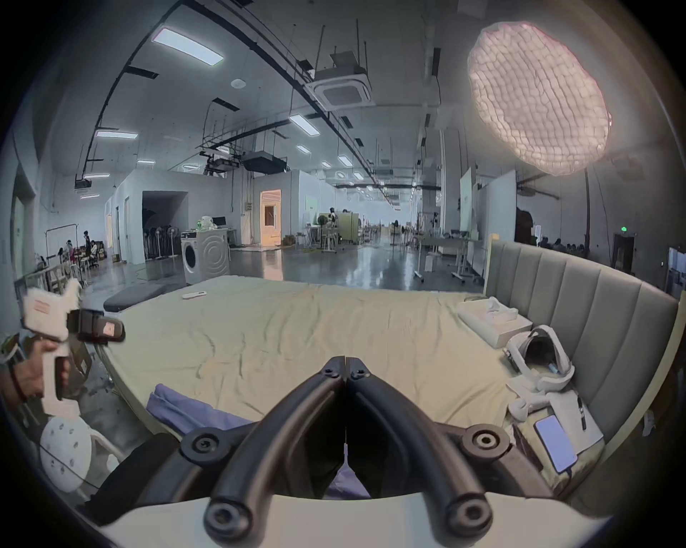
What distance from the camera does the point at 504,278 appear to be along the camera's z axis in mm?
819

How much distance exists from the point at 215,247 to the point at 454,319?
120.78 inches

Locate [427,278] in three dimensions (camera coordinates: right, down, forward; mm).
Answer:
(1475, 77, 3376)

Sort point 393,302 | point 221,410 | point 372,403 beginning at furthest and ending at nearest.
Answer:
point 393,302
point 221,410
point 372,403

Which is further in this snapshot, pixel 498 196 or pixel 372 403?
pixel 498 196

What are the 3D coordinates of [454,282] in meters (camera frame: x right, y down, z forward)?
(1.901, 0.142, 3.134)

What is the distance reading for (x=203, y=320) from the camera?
733mm

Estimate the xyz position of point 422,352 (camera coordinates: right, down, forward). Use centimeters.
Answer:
(25.0, 24.8, 58.2)

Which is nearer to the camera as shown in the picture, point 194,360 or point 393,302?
point 194,360

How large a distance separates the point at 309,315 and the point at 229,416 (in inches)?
21.90

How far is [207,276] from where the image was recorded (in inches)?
99.93

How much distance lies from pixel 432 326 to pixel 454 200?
5.587 m

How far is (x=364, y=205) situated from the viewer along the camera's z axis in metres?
6.754

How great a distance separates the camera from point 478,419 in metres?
0.308

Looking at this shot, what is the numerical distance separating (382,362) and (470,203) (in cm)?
409.6

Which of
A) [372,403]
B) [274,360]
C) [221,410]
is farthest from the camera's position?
[274,360]

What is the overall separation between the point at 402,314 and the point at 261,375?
0.629 meters

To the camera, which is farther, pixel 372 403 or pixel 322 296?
pixel 322 296

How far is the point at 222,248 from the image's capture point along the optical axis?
275.4cm

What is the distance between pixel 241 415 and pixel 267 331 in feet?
1.273

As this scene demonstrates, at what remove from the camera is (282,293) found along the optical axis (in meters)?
1.121

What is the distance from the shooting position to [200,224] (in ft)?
8.105

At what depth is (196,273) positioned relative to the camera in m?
2.455
